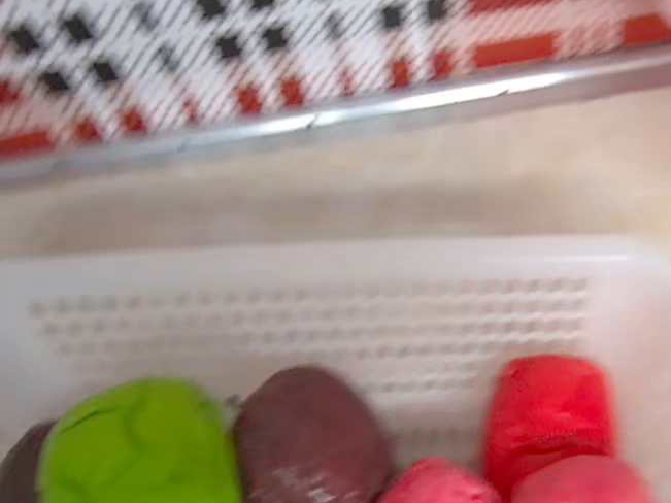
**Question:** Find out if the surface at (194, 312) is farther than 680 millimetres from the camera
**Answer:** No

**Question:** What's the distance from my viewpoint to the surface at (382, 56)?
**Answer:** 491 millimetres

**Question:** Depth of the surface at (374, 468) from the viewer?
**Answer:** 300 millimetres

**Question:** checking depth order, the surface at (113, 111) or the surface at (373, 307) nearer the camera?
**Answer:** The surface at (373, 307)

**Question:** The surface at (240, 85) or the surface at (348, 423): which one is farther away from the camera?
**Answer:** The surface at (240, 85)

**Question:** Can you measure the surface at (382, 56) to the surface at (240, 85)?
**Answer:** 98 millimetres

